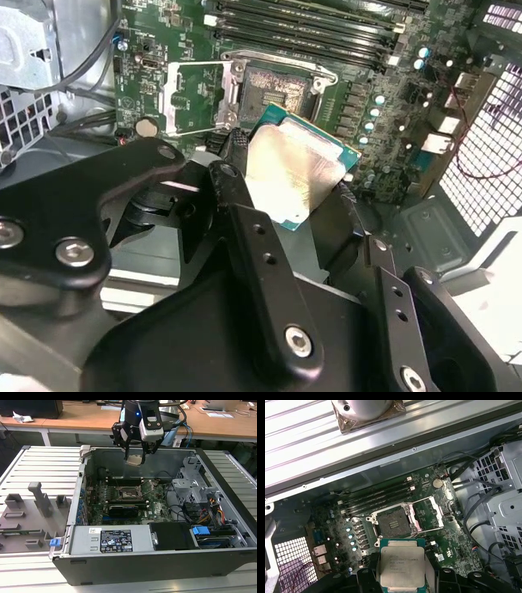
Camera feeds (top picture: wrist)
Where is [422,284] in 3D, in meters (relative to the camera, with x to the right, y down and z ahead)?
(0.050, 0.028, 0.105)

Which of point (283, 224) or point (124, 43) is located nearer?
point (283, 224)

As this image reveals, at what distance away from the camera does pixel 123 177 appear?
8.5 cm

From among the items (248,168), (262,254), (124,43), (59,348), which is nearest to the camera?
(59,348)

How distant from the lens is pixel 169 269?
0.240m

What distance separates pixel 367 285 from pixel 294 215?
0.066 meters

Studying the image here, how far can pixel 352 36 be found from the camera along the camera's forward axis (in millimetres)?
274

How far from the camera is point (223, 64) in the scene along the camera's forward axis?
289mm

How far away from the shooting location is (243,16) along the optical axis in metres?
0.267

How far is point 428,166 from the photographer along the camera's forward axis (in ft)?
1.083

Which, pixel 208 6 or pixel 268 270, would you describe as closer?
pixel 268 270

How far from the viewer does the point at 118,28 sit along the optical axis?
0.276m

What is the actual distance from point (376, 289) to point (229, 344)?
4.6cm

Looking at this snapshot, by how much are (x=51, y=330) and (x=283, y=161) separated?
10.3cm

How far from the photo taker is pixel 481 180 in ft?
0.847

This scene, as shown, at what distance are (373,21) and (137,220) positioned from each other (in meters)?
0.247

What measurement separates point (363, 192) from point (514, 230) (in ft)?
0.525

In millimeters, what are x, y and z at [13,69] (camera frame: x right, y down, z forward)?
(-160, -82, 218)

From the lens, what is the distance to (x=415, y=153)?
0.336 metres

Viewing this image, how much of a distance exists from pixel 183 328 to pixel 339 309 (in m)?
0.041

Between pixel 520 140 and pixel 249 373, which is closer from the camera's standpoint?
pixel 249 373

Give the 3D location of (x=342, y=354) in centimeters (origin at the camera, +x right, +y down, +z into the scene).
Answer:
(1.7, 3.4, 7.2)

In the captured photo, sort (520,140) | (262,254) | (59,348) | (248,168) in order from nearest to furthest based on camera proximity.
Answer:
(59,348)
(262,254)
(248,168)
(520,140)
